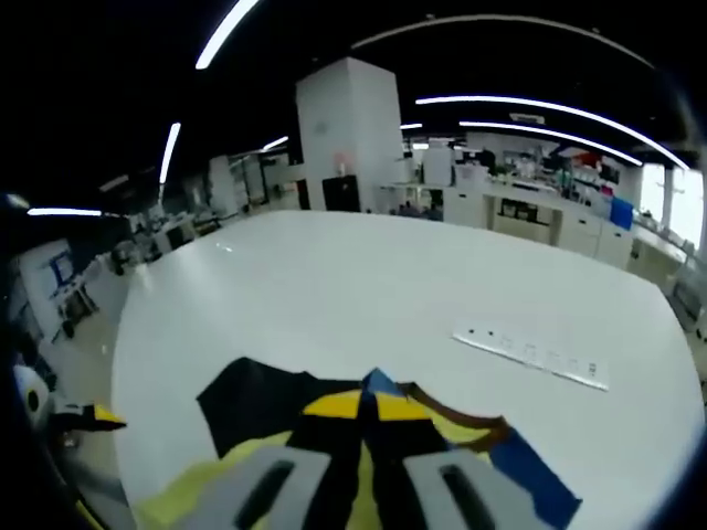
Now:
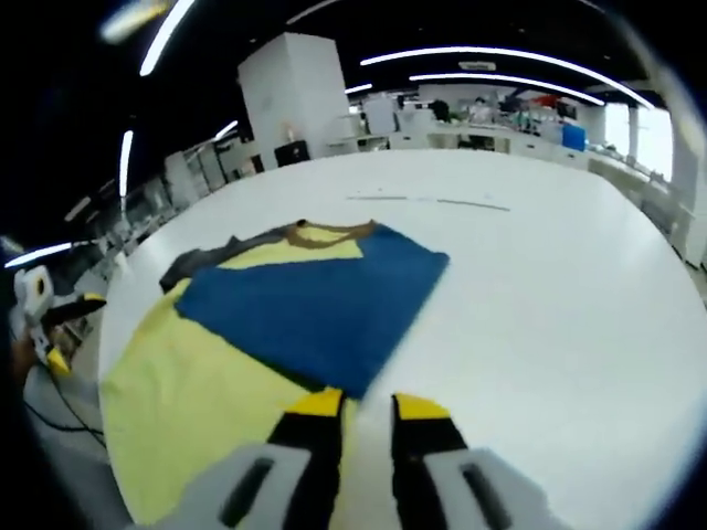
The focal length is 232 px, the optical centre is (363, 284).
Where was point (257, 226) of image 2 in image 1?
[338, 356]
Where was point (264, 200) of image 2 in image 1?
[331, 284]
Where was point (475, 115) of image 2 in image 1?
[521, 171]
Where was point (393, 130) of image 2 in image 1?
[449, 184]
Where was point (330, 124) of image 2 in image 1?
[384, 164]
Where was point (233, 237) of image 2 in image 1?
[307, 372]
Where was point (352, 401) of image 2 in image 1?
out of view
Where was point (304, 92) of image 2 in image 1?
[362, 124]
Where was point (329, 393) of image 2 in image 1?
out of view
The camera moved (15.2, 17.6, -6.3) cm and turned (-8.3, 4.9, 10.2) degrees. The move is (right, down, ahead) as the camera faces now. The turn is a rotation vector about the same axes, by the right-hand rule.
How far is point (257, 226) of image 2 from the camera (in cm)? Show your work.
Match in image 1: (338, 356)
Lens distortion: too large to triangulate
Depth: about 40.4 cm
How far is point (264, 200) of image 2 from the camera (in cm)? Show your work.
Match in image 1: (331, 284)
Lens distortion: too large to triangulate
Depth: about 57.3 cm
